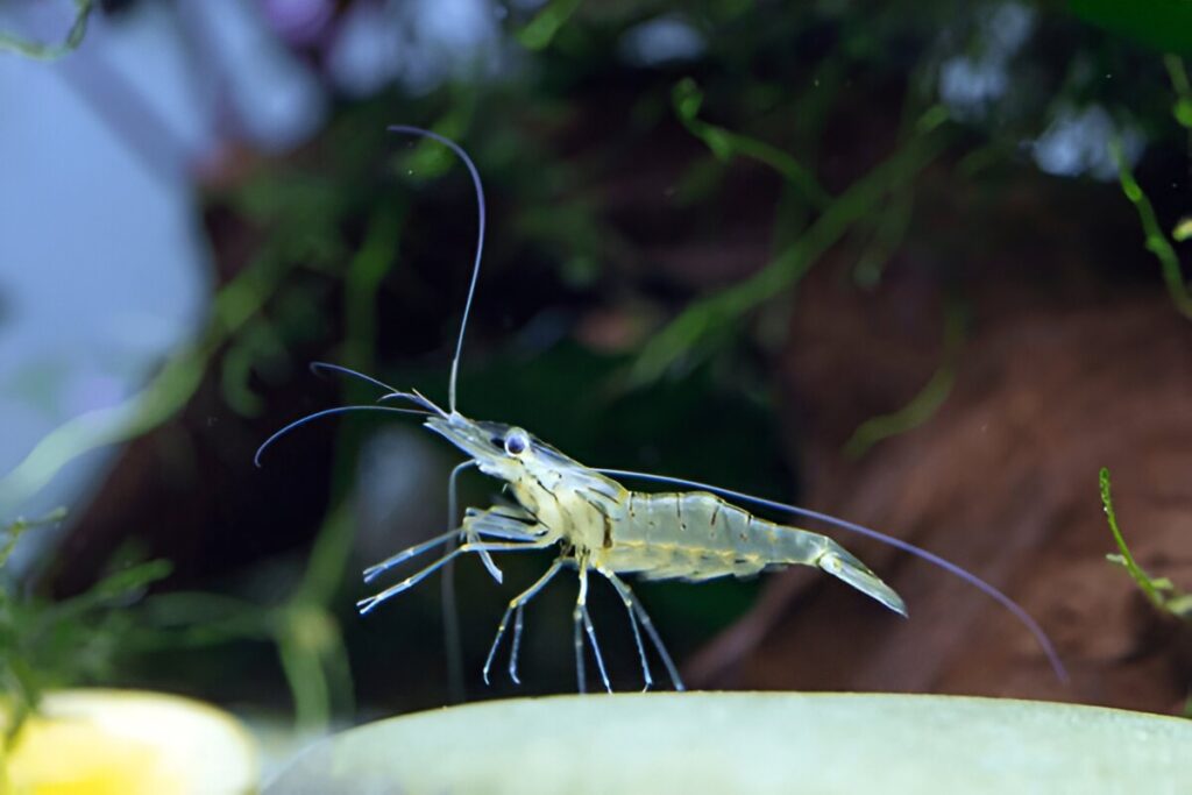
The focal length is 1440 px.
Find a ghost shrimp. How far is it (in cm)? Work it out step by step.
Position in the image: (614, 519)
Endpoints: (281, 431), (1061, 668)
Apparent span = sqrt((1061 - 281)^2 + (668 - 431)^2) = 815 px
True span: about 5.9 cm
Depth = focal length * true span / apparent span = 1440 * 5.9 / 815 = 10.4 cm
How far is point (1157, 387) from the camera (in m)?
0.118
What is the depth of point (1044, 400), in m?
0.125
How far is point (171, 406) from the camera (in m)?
0.147
